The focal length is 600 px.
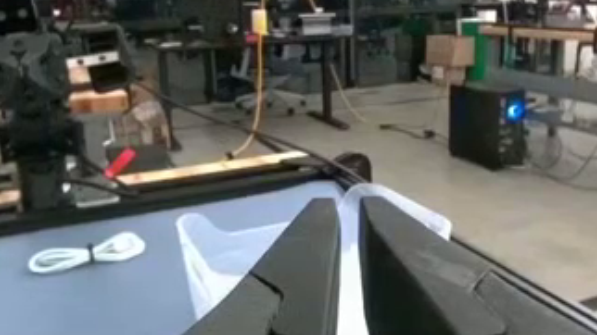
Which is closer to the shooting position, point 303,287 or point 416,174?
point 303,287

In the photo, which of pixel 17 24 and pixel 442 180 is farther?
pixel 442 180

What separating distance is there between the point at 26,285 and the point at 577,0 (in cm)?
386.4

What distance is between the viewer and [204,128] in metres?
4.721

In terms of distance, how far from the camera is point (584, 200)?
9.837 ft

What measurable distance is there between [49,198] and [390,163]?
312.9cm

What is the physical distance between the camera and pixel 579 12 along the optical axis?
374.1 centimetres

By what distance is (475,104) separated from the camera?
360.2 centimetres

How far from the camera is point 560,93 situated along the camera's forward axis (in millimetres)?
3381

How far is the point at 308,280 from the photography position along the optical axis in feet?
0.242

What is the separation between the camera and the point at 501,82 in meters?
3.735

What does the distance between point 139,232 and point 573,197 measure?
2.848 meters

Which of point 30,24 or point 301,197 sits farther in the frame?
point 301,197

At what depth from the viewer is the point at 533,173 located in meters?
3.419

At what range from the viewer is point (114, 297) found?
546mm

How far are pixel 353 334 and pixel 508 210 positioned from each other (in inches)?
105.25

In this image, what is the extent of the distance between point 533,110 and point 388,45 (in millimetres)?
2058

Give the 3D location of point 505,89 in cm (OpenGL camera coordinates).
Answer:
(121.9, 46.2, -352.1)

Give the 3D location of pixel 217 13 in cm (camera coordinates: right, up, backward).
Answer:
(-55.0, 105.7, -407.9)

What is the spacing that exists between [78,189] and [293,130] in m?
3.810

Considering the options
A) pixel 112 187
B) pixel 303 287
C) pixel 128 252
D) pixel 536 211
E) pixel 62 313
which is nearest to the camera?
pixel 303 287

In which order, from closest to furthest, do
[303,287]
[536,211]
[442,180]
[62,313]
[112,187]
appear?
1. [303,287]
2. [62,313]
3. [112,187]
4. [536,211]
5. [442,180]

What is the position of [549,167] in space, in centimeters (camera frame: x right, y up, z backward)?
(146.6, 0.4, -351.0)
